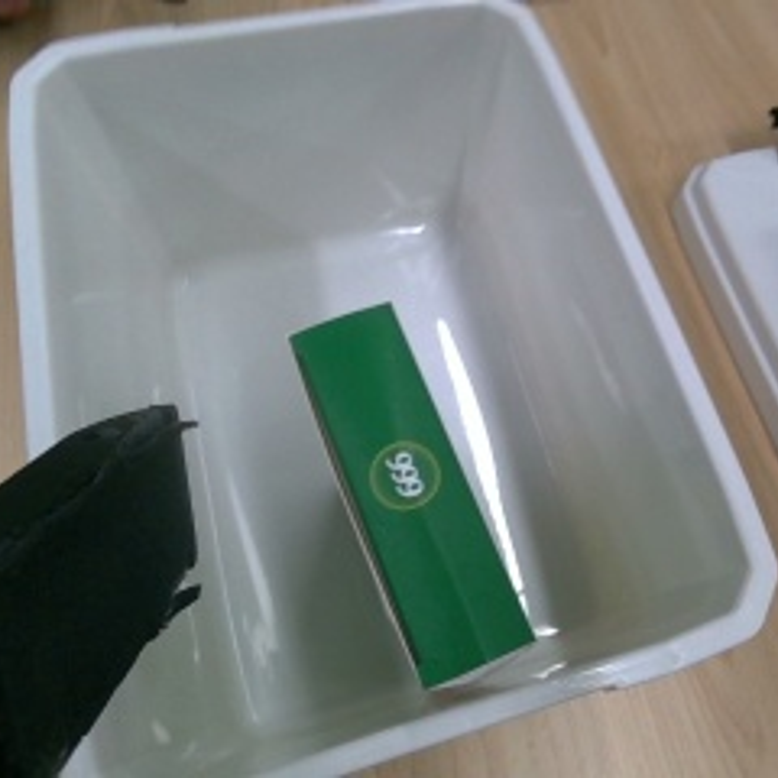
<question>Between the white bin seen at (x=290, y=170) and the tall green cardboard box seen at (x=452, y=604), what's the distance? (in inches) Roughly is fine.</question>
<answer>8</answer>
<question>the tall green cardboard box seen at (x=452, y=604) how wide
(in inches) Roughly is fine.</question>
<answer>1</answer>
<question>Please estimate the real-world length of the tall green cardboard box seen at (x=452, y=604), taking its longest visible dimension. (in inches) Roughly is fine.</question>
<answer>4</answer>
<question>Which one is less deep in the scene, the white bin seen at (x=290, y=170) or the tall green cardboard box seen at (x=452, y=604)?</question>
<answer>tall green cardboard box</answer>
